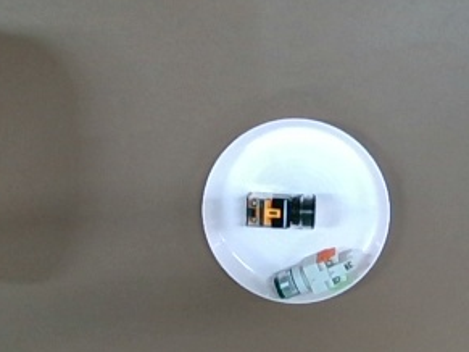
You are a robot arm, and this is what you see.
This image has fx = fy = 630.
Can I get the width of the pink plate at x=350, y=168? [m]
0.184 m, roughly.
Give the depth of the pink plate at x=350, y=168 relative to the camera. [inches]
Roughly 24.2 in.
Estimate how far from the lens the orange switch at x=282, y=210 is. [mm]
Roughly 597 mm.
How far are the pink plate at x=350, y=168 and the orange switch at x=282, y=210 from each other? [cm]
My estimate is 7.9 cm.
